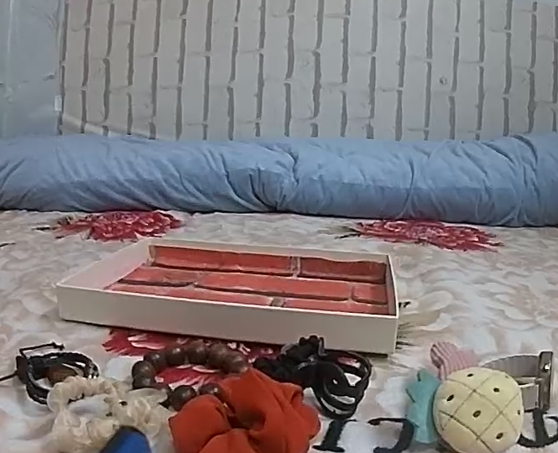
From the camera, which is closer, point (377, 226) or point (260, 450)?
point (260, 450)

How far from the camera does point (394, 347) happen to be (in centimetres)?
43.5

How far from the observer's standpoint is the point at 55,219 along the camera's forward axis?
40.91 inches

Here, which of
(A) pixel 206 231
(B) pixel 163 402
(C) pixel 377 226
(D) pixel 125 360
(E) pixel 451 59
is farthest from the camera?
(E) pixel 451 59

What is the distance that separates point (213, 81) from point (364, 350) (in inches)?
48.00

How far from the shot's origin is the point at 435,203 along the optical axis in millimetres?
1041

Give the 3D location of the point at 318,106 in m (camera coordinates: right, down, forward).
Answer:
(0.108, -0.352, 1.483)

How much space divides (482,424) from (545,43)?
147.2 centimetres

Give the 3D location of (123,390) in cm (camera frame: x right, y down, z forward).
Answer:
(-12.1, 12.1, 36.9)

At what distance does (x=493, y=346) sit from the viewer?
17.09 inches

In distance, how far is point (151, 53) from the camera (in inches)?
59.03

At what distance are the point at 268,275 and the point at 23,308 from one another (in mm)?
306

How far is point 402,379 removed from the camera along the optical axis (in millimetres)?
392

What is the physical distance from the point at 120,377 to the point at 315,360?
16.1 cm

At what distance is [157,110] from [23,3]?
64.9cm

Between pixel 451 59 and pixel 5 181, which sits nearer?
pixel 5 181

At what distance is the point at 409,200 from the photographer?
1.048 meters

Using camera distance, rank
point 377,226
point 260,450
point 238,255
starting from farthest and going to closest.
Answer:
point 377,226 → point 238,255 → point 260,450

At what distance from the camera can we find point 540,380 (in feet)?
1.027

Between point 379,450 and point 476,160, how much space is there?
920mm

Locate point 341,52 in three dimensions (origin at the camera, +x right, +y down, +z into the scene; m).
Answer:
(0.170, -0.510, 1.447)

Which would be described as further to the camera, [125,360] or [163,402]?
[125,360]

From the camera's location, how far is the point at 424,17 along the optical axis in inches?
55.16
